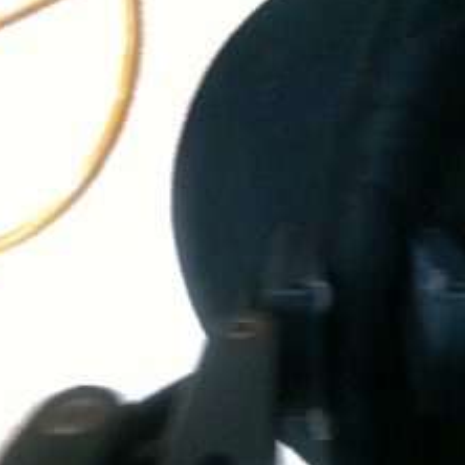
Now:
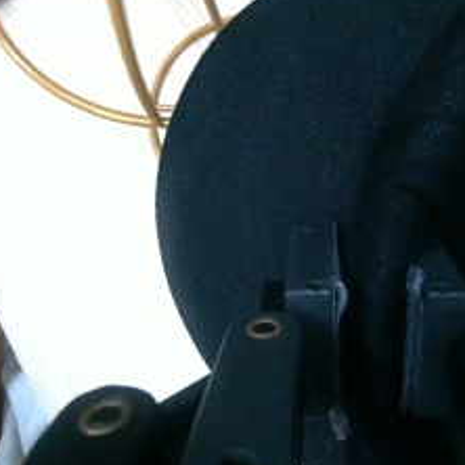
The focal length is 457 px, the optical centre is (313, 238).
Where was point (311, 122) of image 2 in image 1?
moved
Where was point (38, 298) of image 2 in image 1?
out of view
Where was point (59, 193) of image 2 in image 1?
out of view
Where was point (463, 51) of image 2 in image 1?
moved
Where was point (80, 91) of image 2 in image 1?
out of view
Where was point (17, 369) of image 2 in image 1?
out of view
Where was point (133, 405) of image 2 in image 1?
on the gripper
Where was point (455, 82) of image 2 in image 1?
moved
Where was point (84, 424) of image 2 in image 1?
on the gripper
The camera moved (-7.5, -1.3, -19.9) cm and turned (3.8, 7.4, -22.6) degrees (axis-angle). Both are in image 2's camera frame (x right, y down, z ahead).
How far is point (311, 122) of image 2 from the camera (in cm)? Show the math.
Match in image 1: it moved, so can't triangulate
Estimated depth ≈ 13.6 cm
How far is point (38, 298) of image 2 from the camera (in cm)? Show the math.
Match in image 1: out of view, so can't triangulate
Estimated depth ≈ 34.4 cm
